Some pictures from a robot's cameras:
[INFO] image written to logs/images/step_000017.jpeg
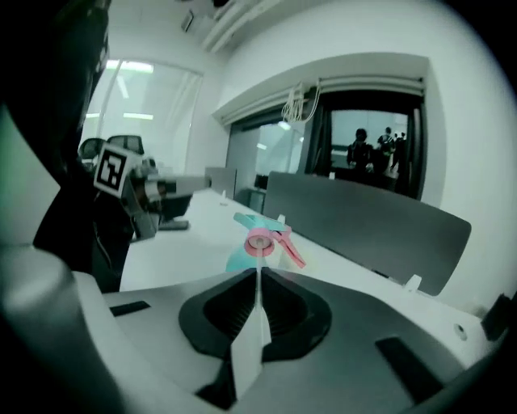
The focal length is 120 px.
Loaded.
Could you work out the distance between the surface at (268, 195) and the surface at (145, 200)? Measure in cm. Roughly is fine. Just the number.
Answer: 51
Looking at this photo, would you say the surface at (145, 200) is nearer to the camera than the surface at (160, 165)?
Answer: Yes
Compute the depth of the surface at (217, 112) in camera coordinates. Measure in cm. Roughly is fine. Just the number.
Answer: 133
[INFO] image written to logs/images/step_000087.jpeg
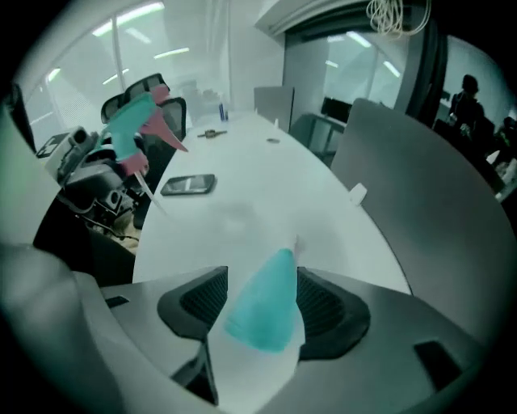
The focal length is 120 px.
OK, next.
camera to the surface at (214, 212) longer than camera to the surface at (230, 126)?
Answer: No
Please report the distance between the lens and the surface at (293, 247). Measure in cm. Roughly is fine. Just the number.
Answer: 22
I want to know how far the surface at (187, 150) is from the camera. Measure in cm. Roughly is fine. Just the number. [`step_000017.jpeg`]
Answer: 143
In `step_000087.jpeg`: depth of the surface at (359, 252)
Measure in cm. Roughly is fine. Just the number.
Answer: 20
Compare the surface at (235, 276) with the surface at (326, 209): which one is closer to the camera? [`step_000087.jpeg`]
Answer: surface at (235, 276)
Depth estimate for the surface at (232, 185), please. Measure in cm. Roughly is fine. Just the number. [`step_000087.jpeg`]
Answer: 33
